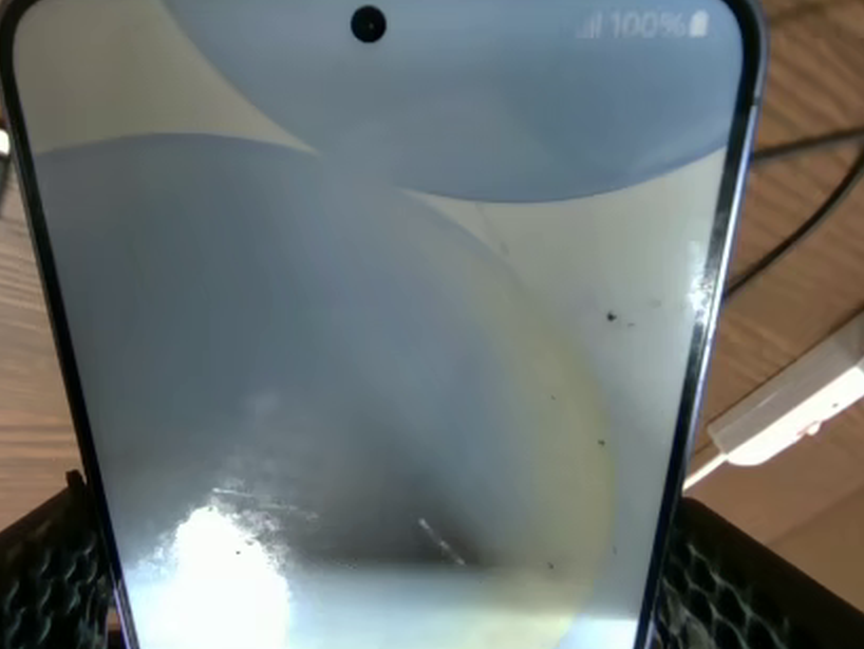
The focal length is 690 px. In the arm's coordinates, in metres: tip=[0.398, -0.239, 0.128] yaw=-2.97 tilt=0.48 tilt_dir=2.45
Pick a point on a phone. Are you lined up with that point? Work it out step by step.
Phone: pixel (383, 165)
Where the gripper would land: (385, 527)
Gap right in the image: about 0.005 m
Gap up in the image: about 0.050 m
Image right, in the arm's axes = (cos(yaw), sin(yaw)) = (cos(-2.97), sin(-2.97)) = (-0.985, -0.171)
Image up, in the arm's axes = (-sin(yaw), cos(yaw)) = (0.171, -0.985)
Move = gap right * image right + gap up * image up = 0.005 * (-0.985, -0.171) + 0.050 * (0.171, -0.985) = (0.004, -0.050) m
Goal = tip + move = (0.398, -0.239) + (0.004, -0.050) = (0.402, -0.289) m
Distance to move = sqrt(0.004^2 + (-0.050)^2) = 0.050 m
Lined up (within 0.02 m)? 0.050 >= 0.02, so no
